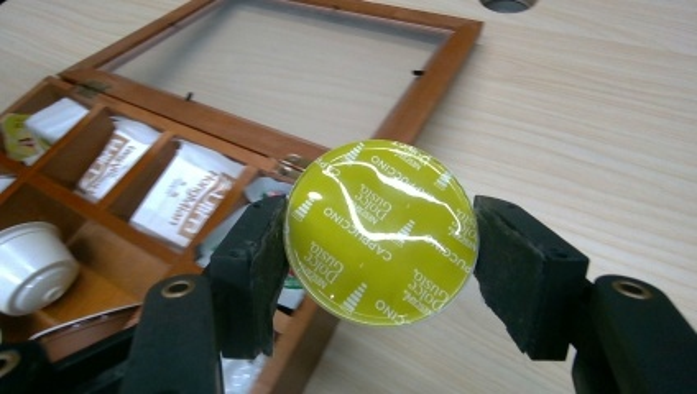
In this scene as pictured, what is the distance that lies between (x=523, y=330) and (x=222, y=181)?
0.17 m

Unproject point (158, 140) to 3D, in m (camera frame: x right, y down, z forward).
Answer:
(-0.109, -0.032, 0.205)

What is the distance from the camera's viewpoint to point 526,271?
0.07m

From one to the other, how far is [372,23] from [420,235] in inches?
10.86

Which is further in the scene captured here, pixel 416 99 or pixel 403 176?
pixel 416 99

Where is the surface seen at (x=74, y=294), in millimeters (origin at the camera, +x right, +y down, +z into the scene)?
(-165, 59, 214)

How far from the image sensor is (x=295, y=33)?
12.67 inches

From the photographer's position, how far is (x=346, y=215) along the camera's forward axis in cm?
8.5

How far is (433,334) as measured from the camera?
18.2cm

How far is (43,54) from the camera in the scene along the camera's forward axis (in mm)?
358

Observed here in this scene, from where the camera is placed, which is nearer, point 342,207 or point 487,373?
point 342,207

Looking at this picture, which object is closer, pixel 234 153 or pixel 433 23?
pixel 234 153

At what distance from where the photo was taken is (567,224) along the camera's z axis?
20.2cm

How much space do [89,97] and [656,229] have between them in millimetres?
351

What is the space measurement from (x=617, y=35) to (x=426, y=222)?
0.964ft

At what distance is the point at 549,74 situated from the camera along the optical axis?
0.26 m

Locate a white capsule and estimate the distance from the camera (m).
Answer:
(33, 265), 0.192 m

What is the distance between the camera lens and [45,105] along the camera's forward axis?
25.1 cm
